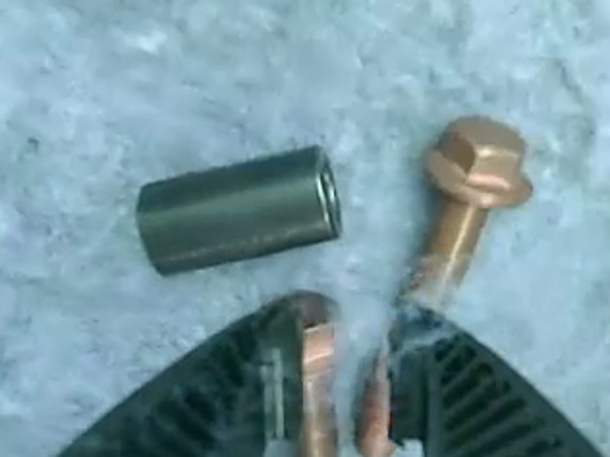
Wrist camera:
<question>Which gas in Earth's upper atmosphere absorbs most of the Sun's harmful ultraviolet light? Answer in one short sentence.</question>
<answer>Ozone absorbs most of the Sun's harmful ultraviolet light.</answer>
<question>What distance separates the spot at (277, 344) from the camera?</question>
<answer>12.0 cm.</answer>
<question>What depth does the camera see the spot at (419, 145) at?</question>
<answer>16.1 cm.</answer>
<question>Report the depth value at the nearby sleeve at (240, 207).</question>
<answer>15.5 cm.</answer>
<question>Report the depth value at the spot at (302, 139).</question>
<answer>16.3 cm.</answer>
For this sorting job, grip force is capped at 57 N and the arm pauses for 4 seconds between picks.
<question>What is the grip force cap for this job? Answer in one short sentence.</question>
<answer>The grip force is capped at 57 N.</answer>
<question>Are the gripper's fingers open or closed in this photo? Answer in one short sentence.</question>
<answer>The gripper's fingers are open, with a gap between them.</answer>
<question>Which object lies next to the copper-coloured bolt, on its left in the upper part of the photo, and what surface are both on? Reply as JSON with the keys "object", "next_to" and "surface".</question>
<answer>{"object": "grey metal cylinder", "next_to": "copper-coloured bolt", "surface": "mottled pale blue-grey surface"}</answer>
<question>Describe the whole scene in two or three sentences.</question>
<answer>A smooth grey metal cylinder with an open end and a copper-coloured bolt with a hexagonal flanged head lie on a mottled pale blue-grey surface. Two dark, ribbed gripper fingers reach in from the bottom of the view.</answer>
